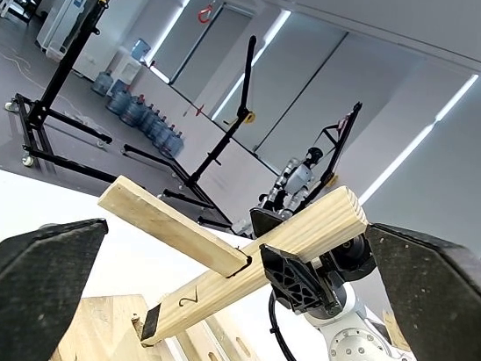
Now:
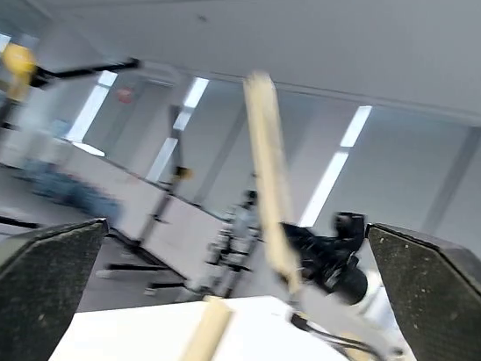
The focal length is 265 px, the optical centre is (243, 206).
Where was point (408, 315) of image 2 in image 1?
on the gripper
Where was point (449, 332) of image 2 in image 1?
on the gripper
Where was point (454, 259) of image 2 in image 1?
on the gripper
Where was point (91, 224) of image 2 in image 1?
on the gripper
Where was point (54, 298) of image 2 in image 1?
on the gripper
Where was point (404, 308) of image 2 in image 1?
on the gripper
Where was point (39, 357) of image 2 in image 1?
on the gripper
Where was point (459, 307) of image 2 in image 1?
on the gripper
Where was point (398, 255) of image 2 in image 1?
on the gripper
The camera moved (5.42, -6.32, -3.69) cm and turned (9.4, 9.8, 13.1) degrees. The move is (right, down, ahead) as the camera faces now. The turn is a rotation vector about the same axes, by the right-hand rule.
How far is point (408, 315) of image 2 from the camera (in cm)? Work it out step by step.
Match in image 1: it moves with the camera, so can't triangulate
Depth: about 7.3 cm
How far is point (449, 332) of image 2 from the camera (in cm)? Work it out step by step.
Match in image 1: it moves with the camera, so can't triangulate
Depth: about 5.8 cm
